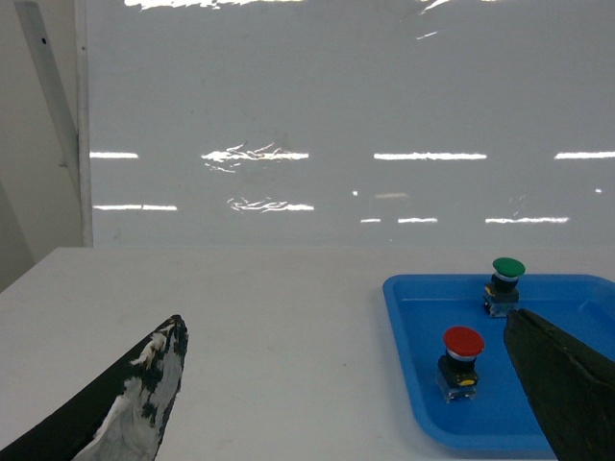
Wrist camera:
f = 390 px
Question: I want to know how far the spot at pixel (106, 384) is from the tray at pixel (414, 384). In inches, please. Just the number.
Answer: 14.2

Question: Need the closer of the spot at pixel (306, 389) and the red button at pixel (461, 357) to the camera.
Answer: red button at pixel (461, 357)

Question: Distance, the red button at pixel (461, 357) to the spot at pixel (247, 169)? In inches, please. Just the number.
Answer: 19.0

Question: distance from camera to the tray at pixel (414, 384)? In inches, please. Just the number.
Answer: 15.1

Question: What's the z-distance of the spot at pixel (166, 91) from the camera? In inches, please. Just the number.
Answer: 26.4

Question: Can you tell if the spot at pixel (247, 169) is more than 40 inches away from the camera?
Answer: No

